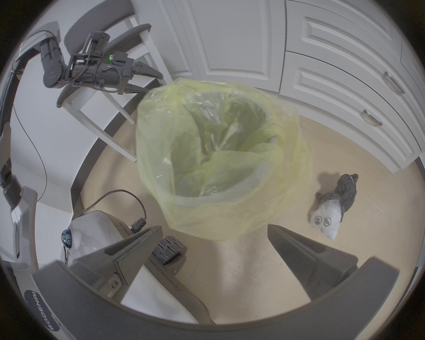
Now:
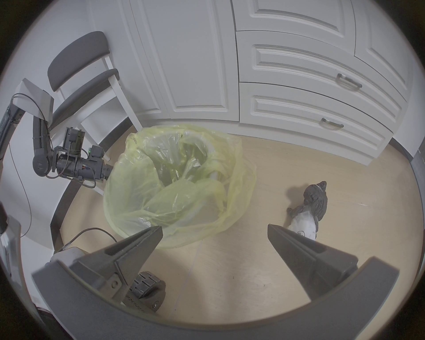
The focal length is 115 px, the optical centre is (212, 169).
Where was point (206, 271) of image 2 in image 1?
[228, 241]
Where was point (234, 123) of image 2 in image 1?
[273, 94]
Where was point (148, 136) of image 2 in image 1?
[190, 91]
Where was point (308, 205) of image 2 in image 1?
[338, 194]
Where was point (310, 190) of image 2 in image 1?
[344, 179]
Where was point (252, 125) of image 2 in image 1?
[292, 99]
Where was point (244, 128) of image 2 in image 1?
[283, 101]
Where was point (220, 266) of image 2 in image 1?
[243, 238]
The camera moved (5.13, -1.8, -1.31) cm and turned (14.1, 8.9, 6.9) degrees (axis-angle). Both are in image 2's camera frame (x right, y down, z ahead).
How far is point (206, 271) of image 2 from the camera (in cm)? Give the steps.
In image 1: (228, 241)
Lens distortion: too large to triangulate
Estimated depth: about 25.8 cm
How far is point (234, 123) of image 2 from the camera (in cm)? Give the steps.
In image 1: (273, 94)
Lens distortion: too large to triangulate
Estimated depth: about 52.7 cm
